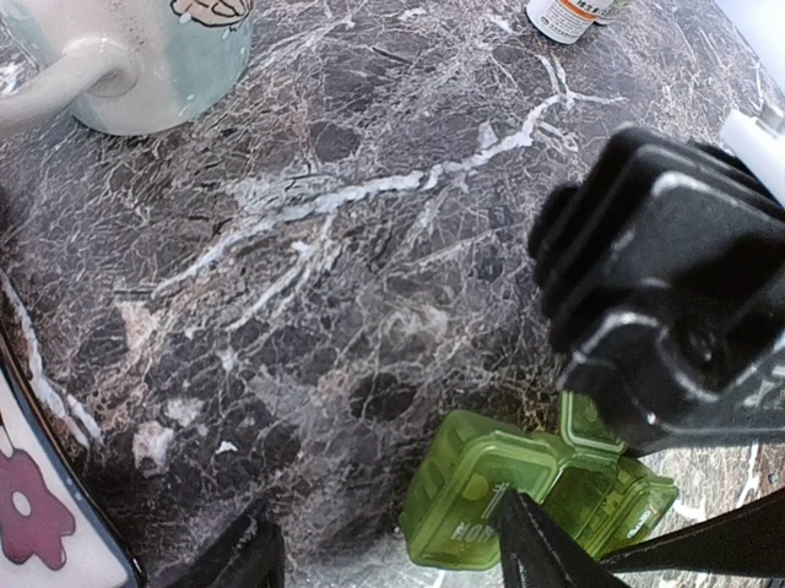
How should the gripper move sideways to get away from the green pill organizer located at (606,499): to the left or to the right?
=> Left
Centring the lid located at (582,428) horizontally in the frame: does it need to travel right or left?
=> Left
